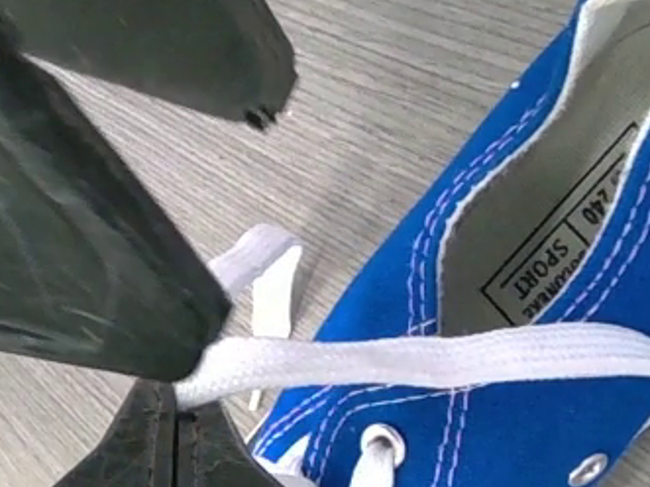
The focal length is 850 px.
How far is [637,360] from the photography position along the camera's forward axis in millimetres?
147

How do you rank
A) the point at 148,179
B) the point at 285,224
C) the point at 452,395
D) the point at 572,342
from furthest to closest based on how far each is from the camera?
the point at 148,179 > the point at 285,224 > the point at 452,395 > the point at 572,342

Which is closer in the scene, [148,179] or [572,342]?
[572,342]

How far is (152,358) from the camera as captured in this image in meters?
0.09

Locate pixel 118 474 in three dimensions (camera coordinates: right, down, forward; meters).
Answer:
(-0.024, 0.027, 0.094)

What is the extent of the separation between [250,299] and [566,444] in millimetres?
129

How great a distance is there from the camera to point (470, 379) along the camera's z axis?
134mm

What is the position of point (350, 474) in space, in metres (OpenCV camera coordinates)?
(0.005, 0.047, 0.173)

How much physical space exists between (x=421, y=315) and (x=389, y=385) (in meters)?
0.01

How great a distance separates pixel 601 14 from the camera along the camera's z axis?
0.424 ft

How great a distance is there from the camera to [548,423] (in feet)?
0.52

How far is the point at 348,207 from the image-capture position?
25.0 centimetres

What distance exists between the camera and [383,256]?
178 millimetres

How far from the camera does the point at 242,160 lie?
0.28 meters

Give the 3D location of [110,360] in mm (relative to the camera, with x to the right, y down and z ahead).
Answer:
(-24, 13, 94)

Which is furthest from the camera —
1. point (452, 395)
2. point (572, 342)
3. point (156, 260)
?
point (452, 395)

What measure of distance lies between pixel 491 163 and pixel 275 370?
58mm

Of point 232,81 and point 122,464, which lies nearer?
point 122,464

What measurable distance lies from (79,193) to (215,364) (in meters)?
0.05

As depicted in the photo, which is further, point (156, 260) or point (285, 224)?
point (285, 224)

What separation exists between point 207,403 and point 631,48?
7.9cm

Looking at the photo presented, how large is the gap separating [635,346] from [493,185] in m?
0.04

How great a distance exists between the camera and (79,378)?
32.6cm
